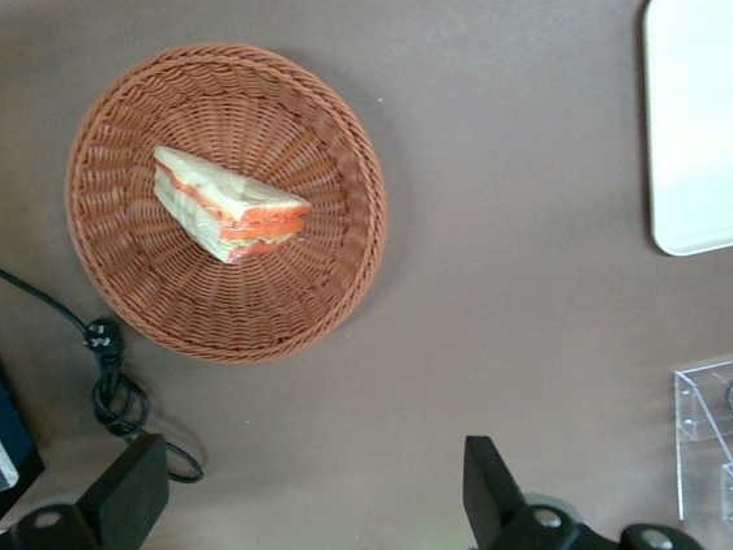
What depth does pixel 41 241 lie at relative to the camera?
517 millimetres

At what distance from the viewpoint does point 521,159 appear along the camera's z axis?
1.676 ft

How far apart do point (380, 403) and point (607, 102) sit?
39.6cm

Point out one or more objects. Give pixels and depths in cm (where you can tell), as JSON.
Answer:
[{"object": "cream tray", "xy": [712, 106], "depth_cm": 49.9}, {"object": "sandwich", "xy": [230, 203], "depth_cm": 39.8}, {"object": "round reddish-brown basket", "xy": [354, 262], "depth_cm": 49.0}, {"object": "black cable", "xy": [107, 368]}]

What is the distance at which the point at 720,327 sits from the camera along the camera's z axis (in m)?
0.574

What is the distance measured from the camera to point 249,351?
1.649 feet

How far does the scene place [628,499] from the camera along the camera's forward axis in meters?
0.638

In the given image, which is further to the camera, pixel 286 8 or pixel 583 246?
pixel 583 246

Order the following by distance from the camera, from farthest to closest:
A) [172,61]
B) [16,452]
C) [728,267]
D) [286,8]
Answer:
[728,267] > [16,452] > [286,8] > [172,61]

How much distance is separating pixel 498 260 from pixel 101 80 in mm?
432

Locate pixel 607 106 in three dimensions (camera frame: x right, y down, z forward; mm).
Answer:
(235, -165, 499)

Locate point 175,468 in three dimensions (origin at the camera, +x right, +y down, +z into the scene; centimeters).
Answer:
(-23.1, 23.4, 60.2)

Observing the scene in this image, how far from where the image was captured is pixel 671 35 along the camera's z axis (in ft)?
1.569

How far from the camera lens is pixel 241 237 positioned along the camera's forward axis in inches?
15.91

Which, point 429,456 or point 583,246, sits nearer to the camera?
point 583,246

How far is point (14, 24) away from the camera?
0.458m

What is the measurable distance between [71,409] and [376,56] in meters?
0.513

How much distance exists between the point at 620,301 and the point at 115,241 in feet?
1.754
